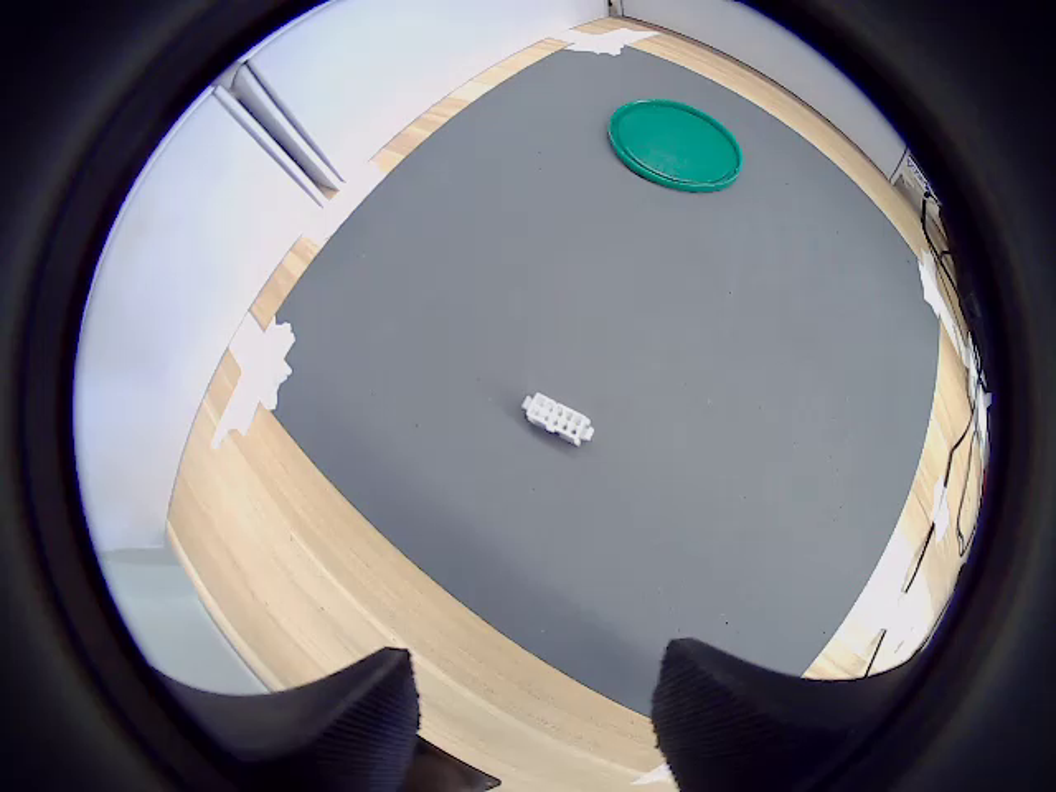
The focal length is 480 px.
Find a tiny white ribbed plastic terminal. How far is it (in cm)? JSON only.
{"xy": [558, 418], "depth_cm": 18.7}
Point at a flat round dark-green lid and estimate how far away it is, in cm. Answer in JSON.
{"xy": [674, 144], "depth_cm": 21.8}
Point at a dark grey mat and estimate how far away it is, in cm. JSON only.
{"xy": [693, 363], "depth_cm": 20.4}
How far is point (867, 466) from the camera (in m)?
0.181
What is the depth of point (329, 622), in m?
0.210
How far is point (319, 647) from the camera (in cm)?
20.8
